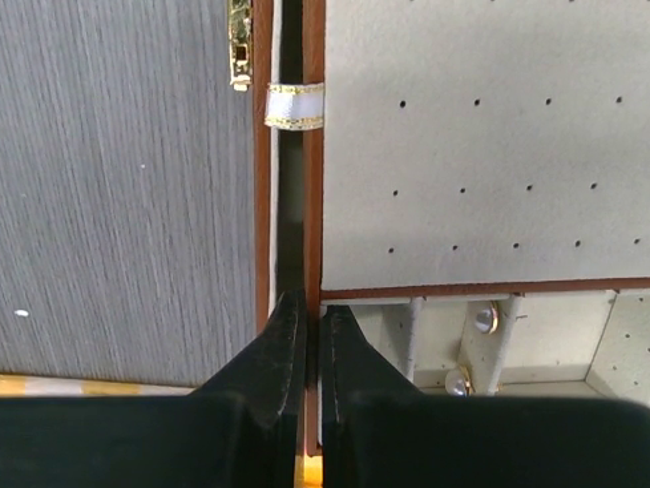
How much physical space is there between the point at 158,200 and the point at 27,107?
0.056 meters

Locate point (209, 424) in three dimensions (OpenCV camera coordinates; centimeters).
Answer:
(-0.8, 1.2, 3.4)

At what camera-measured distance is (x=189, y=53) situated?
0.583ft

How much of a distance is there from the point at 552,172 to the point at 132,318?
7.66 inches

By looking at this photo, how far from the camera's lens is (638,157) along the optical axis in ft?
0.351

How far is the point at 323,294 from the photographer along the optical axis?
121 millimetres

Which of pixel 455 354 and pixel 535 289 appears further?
pixel 455 354

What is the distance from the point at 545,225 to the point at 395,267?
0.034 metres

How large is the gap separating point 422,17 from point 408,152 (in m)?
0.025

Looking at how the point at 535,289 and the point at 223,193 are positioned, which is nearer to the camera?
the point at 535,289

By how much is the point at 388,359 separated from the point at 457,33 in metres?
0.084

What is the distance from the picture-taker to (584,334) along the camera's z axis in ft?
0.531

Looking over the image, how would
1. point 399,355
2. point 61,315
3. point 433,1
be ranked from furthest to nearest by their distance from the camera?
point 61,315 → point 399,355 → point 433,1

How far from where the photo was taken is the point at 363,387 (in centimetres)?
8.1

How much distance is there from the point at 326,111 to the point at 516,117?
0.122ft

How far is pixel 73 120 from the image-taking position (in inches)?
7.38

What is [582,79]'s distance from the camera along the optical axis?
3.84 inches

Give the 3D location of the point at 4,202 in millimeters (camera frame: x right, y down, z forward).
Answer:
(-126, -16, 203)

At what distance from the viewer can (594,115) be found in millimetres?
101

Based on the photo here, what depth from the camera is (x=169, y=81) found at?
0.182 meters

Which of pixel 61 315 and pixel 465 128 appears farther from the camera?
pixel 61 315

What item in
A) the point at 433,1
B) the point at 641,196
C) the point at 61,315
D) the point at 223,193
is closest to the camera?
the point at 433,1

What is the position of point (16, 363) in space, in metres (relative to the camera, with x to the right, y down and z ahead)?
(-0.149, 0.058, 0.249)
